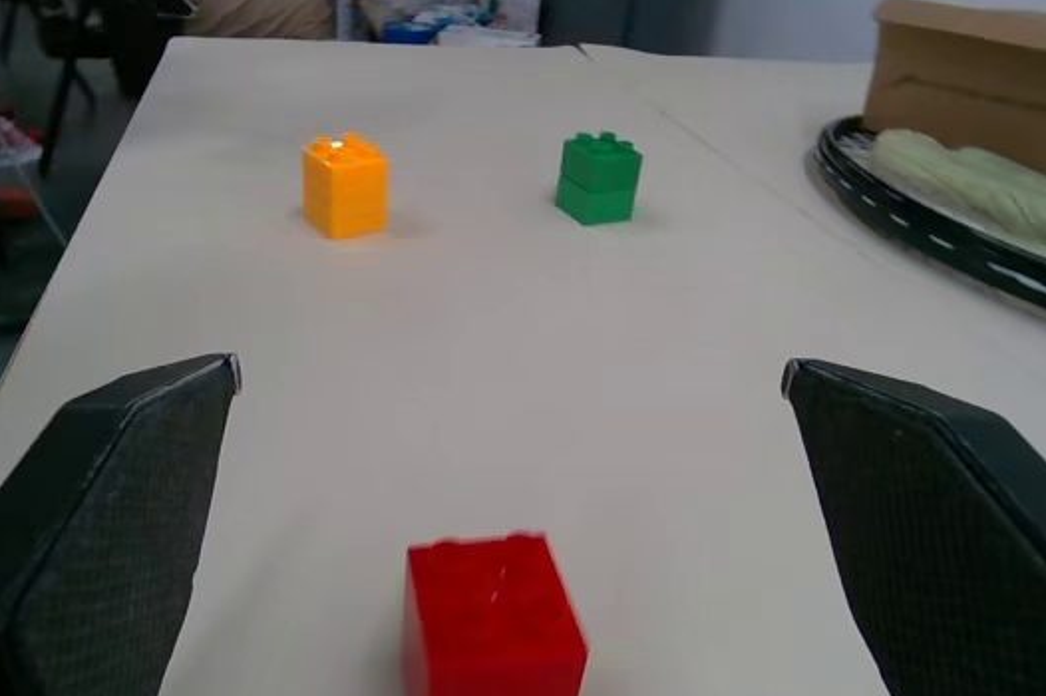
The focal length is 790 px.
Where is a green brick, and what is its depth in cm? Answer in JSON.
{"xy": [605, 164], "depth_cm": 38.7}
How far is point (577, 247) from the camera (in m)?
0.376
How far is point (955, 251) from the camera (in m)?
0.383
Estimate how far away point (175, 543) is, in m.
0.081
